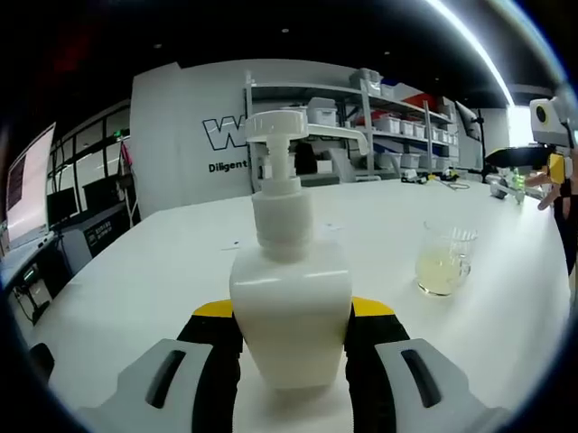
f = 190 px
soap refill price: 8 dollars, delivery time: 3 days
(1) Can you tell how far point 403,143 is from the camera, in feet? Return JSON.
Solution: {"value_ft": 10.4}
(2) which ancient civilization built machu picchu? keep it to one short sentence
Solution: the inca built machu picchu.
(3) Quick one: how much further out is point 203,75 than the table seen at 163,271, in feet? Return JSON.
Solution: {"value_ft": 5.4}
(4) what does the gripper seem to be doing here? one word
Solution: grasping
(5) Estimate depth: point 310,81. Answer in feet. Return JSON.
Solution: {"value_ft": 7.7}
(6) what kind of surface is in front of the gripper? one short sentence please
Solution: it's a big, smooth white tabletop.
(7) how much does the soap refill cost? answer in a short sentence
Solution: the soap refill costs 8 dollars.
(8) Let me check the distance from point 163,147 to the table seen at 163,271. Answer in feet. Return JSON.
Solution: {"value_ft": 8.2}
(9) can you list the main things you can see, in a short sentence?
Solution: there's a white pump bottle, a clear glass mug with pale liquid in it, shelves with bins, and another robot arm or gripper off to the right.
